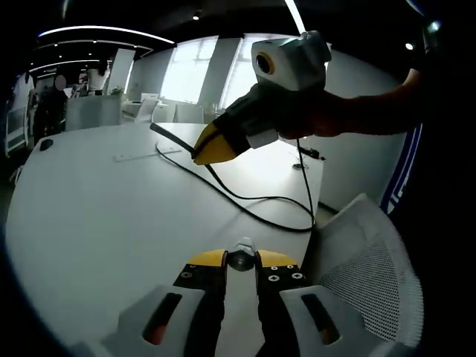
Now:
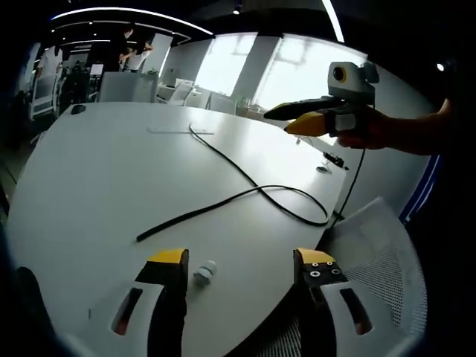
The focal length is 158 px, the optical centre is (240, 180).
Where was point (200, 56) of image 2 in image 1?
[163, 67]
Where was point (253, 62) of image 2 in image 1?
[217, 66]
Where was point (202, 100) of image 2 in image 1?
[169, 112]
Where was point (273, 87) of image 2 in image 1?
[238, 89]
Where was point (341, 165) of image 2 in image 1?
[317, 156]
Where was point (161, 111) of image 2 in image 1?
[126, 136]
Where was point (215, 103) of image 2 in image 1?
[182, 114]
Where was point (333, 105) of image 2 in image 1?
moved
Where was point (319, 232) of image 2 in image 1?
[306, 238]
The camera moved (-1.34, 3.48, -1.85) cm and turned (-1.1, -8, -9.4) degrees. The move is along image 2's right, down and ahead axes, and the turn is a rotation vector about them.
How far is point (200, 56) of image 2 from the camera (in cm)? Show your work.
Match in image 1: (163, 67)
Lens distortion: too large to triangulate
Depth by eye ≈ 398.3 cm
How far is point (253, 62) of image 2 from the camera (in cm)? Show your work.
Match in image 1: (217, 66)
Lens distortion: too large to triangulate
Depth by eye ≈ 280.6 cm
